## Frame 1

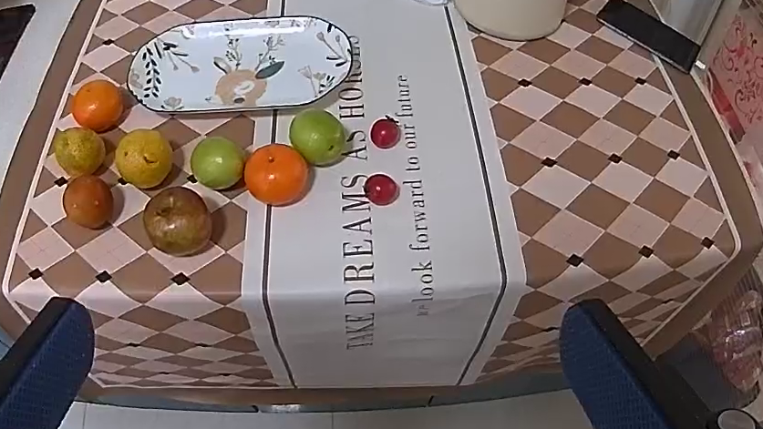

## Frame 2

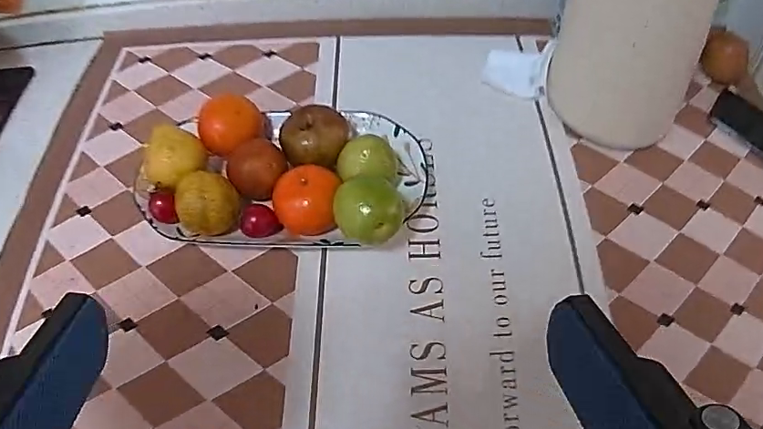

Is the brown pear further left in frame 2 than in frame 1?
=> no
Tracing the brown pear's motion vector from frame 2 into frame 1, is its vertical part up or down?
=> down
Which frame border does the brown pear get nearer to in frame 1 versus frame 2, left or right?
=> left
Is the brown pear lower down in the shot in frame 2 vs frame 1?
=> no
